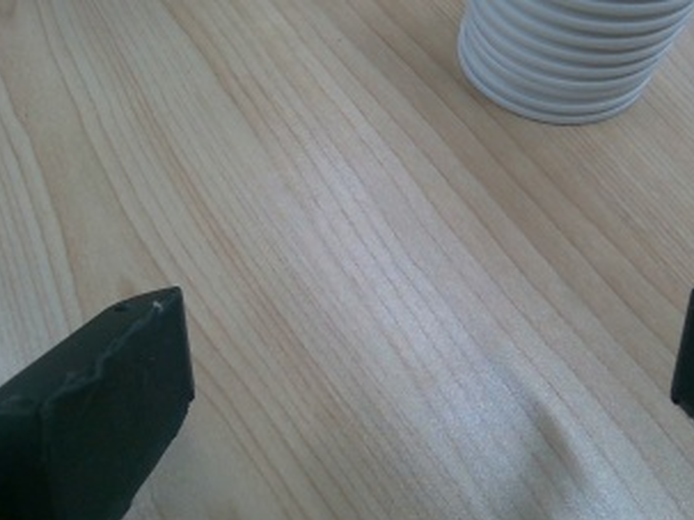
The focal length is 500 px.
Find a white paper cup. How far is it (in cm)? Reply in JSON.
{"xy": [560, 56], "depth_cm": 15.2}
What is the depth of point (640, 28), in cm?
14.5
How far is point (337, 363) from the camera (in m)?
0.134
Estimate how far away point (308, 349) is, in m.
0.135
